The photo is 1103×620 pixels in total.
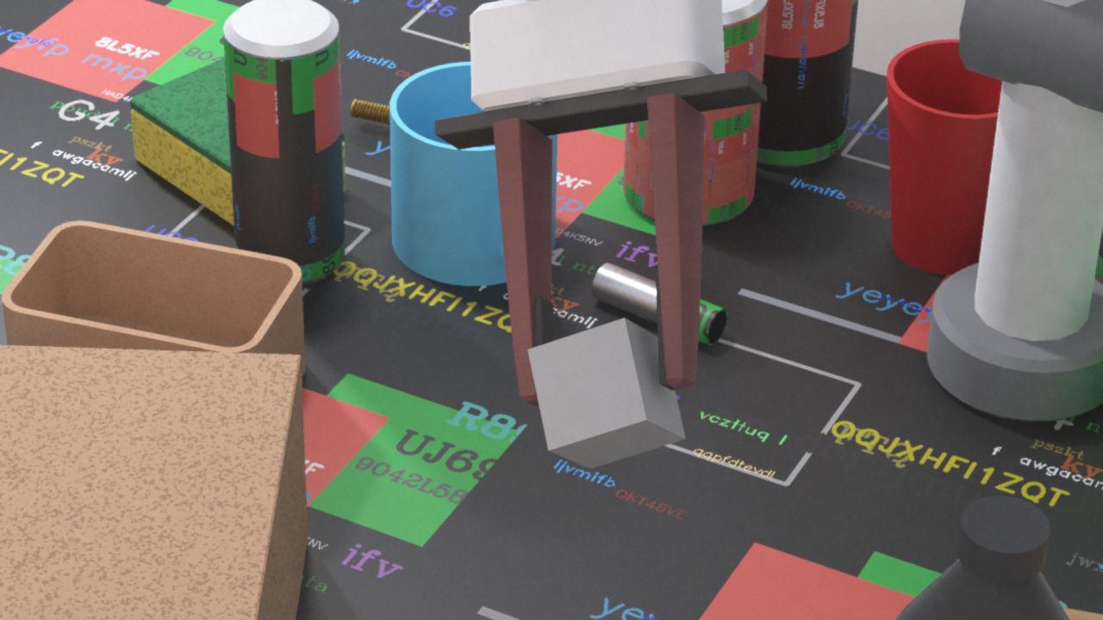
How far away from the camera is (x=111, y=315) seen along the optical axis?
1.35m

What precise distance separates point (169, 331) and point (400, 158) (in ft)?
0.45

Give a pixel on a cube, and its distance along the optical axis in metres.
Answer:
(604,394), 0.927 metres

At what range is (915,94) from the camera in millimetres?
1402

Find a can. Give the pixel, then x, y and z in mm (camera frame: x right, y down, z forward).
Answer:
(286, 133), at (-122, -82, 1330)

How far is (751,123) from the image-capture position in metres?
1.41

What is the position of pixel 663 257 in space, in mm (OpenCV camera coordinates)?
(36, -17, 938)

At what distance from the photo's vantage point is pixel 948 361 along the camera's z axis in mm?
1313

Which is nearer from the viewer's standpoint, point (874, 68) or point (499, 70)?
point (499, 70)

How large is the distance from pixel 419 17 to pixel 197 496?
1.806 feet

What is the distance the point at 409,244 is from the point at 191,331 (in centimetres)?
11.7

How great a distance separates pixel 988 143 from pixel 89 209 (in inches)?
17.48

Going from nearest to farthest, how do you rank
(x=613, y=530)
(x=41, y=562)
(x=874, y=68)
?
(x=41, y=562)
(x=613, y=530)
(x=874, y=68)

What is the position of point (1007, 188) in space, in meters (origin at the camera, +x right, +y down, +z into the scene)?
(0.200, -0.054, 1.266)

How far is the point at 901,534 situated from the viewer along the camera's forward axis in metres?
1.24

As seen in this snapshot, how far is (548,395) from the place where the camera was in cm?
93.5

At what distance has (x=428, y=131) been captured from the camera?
4.655ft

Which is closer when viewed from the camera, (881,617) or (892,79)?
(881,617)

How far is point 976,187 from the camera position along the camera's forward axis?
1.37m
